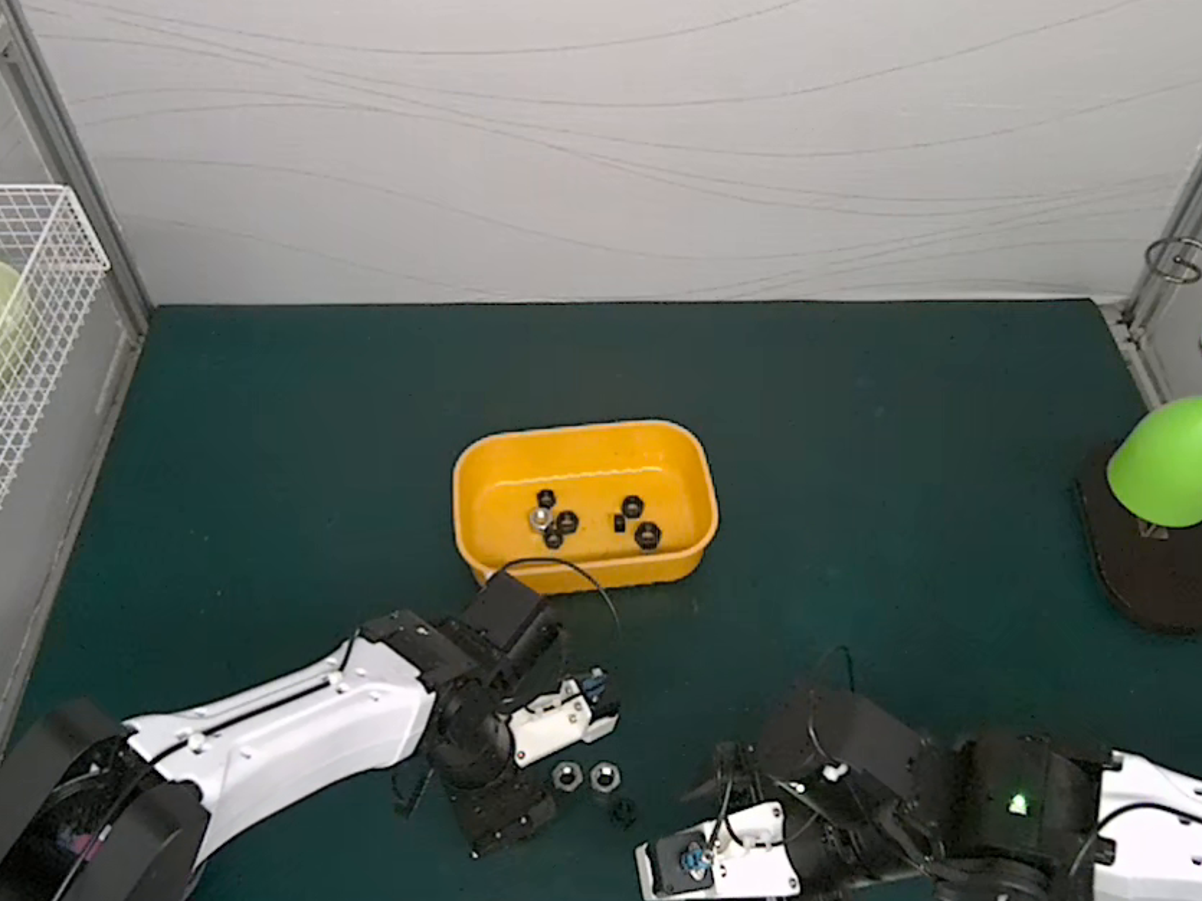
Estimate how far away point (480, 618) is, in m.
0.72
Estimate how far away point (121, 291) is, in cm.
120.0
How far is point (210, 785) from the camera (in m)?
0.47
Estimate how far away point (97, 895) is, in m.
0.43
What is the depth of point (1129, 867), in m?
0.49
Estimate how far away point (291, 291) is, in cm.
123.8
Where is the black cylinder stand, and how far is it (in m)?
(1173, 576), 1.001 m
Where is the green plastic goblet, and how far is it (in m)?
(1176, 465), 0.801 m
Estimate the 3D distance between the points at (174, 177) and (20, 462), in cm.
50.2
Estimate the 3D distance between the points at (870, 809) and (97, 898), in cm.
37.3
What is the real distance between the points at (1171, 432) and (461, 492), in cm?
60.5
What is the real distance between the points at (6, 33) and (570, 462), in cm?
65.1
